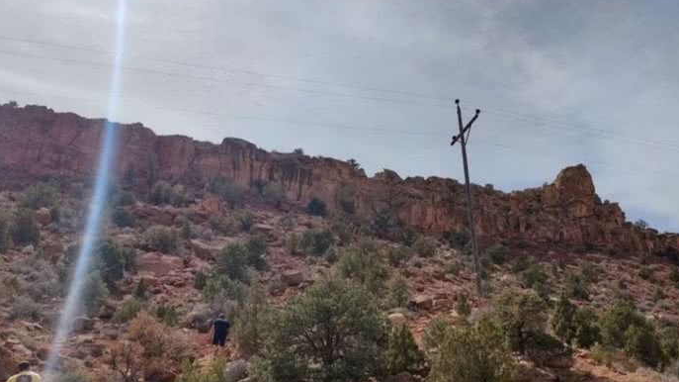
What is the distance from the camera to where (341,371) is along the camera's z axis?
8698 millimetres

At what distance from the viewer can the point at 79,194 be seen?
38.8 metres

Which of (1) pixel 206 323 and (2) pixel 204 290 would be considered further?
(2) pixel 204 290

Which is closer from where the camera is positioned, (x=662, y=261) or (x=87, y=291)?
(x=87, y=291)

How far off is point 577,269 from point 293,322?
3254 cm

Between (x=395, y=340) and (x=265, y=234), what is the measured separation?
25932 millimetres

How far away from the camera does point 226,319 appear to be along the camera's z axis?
1584cm

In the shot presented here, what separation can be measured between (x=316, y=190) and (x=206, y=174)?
408 inches

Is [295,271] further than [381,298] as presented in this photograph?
Yes

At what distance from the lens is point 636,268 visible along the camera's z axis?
128 feet

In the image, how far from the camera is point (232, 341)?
13862mm

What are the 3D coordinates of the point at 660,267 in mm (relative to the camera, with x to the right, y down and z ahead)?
(26672, 6360, 40776)

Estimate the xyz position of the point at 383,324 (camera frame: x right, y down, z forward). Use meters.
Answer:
(0.92, 2.74, 10.33)

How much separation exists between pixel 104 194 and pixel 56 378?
31853 millimetres

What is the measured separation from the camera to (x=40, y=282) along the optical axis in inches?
731

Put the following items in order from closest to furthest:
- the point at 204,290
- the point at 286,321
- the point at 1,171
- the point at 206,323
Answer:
the point at 286,321
the point at 206,323
the point at 204,290
the point at 1,171

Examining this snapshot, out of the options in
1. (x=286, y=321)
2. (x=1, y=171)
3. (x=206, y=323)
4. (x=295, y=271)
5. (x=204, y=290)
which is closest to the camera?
(x=286, y=321)

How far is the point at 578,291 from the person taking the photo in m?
25.2

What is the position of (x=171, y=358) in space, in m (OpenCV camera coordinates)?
(-4.00, 4.00, 12.14)

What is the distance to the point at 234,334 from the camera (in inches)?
532

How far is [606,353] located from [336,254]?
19.6 metres

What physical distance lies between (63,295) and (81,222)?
14842 mm

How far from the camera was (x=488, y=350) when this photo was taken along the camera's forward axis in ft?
24.4
